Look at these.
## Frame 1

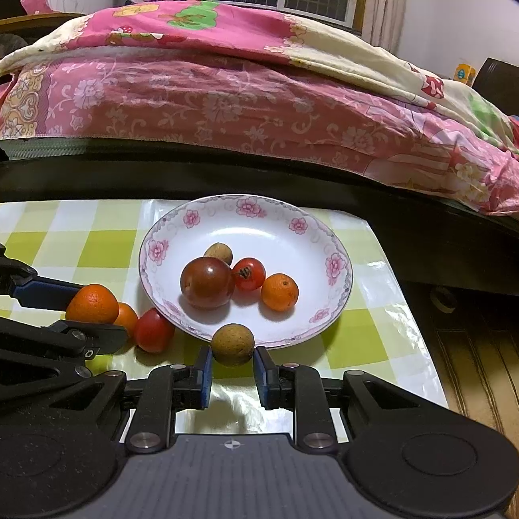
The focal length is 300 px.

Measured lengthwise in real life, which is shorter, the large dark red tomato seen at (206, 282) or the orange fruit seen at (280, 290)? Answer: the orange fruit
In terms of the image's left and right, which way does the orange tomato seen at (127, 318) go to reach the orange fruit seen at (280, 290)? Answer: right
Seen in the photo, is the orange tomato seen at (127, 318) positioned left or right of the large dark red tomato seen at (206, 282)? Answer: left
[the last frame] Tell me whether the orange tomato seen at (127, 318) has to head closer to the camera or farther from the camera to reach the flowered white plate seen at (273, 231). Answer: farther
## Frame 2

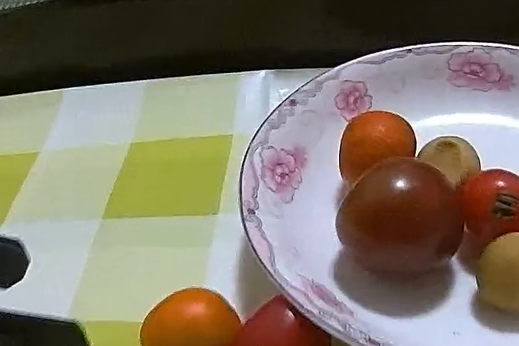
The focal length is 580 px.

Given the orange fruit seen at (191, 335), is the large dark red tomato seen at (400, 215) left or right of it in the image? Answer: right
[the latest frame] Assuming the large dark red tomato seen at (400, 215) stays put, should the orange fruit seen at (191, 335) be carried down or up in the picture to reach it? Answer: up
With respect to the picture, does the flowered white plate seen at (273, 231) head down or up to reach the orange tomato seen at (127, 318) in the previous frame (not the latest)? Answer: down
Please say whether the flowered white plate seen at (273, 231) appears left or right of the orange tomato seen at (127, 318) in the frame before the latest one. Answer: right
